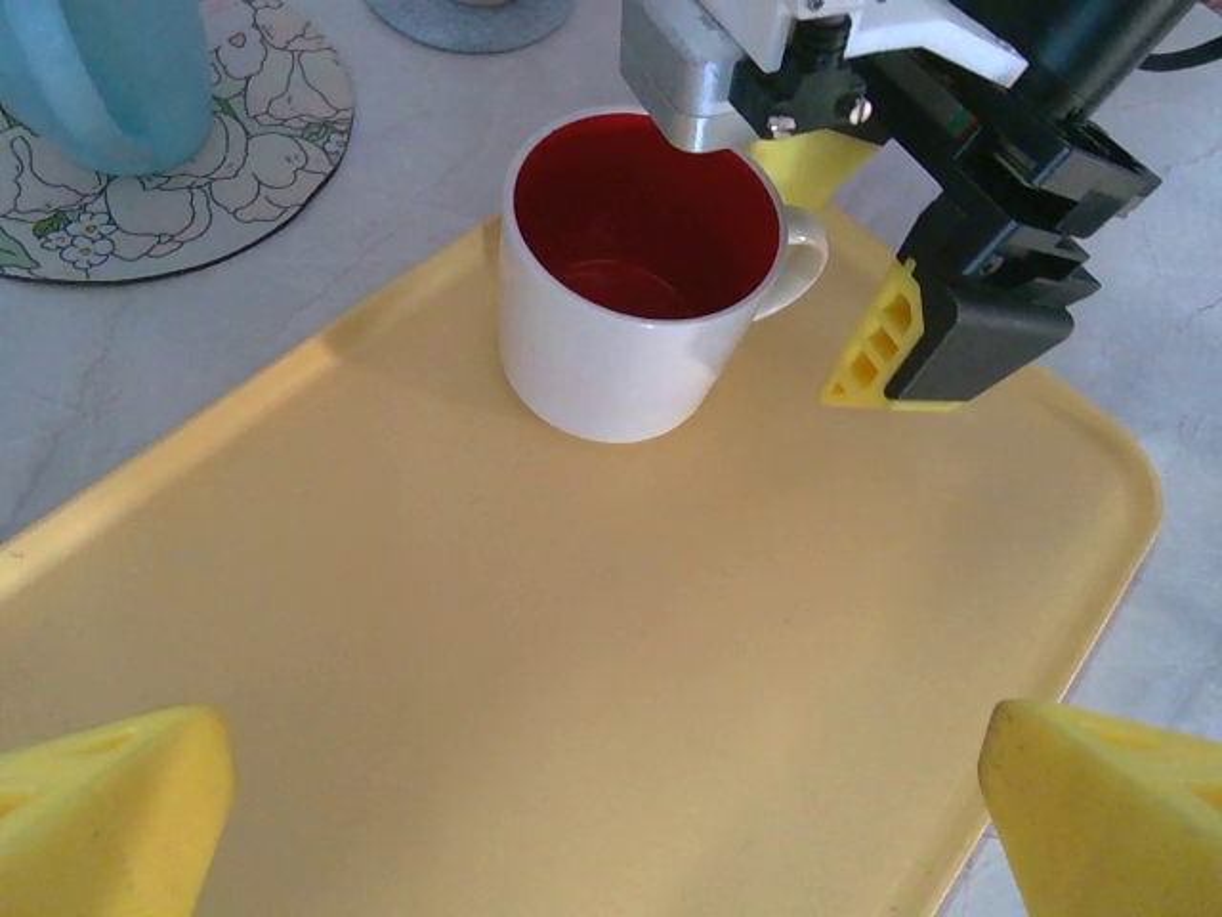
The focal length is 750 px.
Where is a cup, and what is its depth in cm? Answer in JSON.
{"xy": [646, 249], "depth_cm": 28.7}
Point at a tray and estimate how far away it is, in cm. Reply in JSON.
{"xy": [527, 669], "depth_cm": 23.9}
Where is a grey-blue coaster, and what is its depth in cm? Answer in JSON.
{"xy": [440, 33], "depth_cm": 34.8}
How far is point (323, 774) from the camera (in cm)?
21.8
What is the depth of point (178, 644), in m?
0.23
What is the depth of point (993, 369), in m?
0.21
